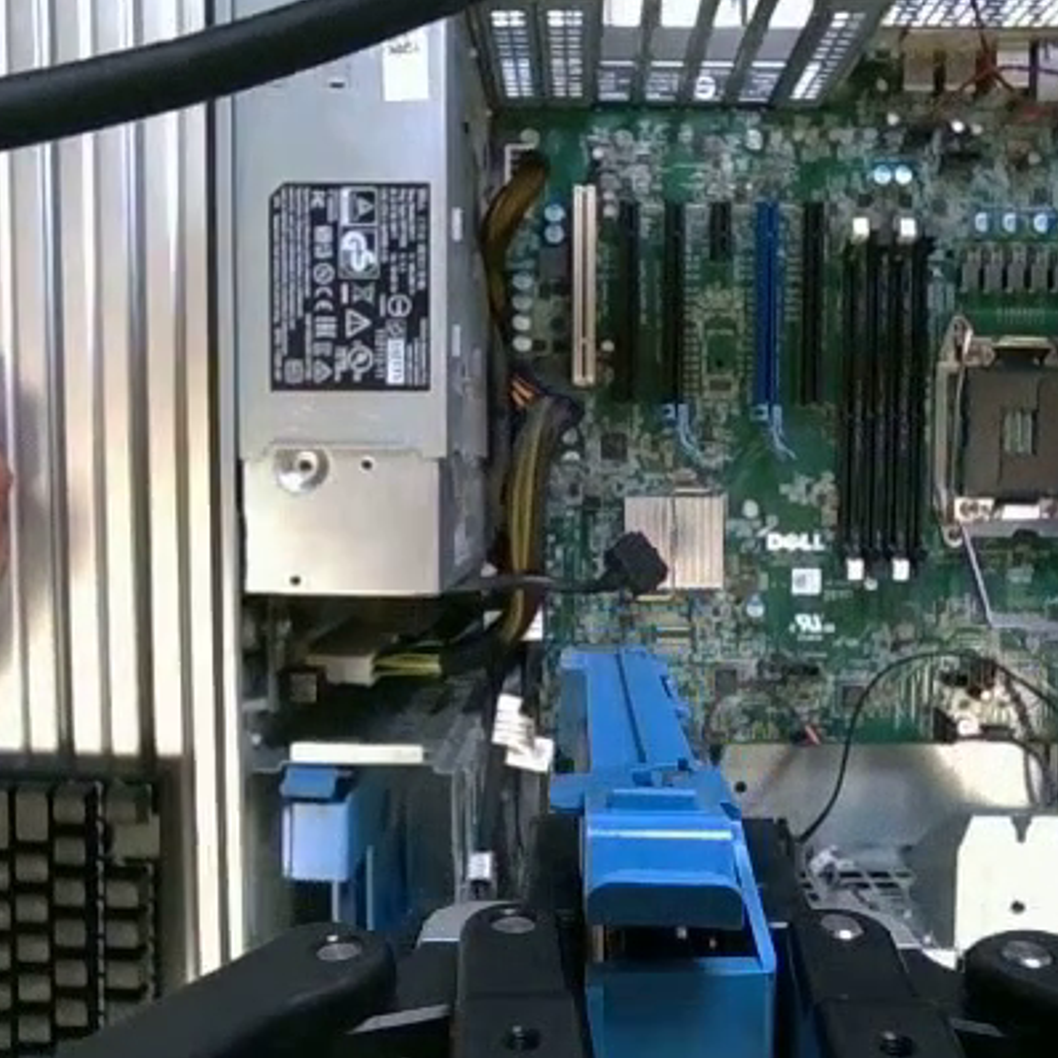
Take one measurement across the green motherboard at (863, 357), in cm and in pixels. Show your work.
True size ≈ 26.8 cm
Edges: (862, 87), (866, 680)
Size in the image = √((866 − 862)² + (680 − 87)²) = 593 px
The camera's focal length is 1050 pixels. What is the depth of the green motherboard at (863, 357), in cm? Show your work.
Distance from the camera = focal length × true size ÷ size in the image = 1050 × 26.8 ÷ 593 = 47.5 cm
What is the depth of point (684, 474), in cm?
47.7
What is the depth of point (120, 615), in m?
0.506
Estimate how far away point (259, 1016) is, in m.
0.091
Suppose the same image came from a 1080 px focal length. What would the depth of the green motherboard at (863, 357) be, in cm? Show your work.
Distance from the camera = focal length × true size ÷ size in the image = 1080 × 26.8 ÷ 593 = 48.8 cm
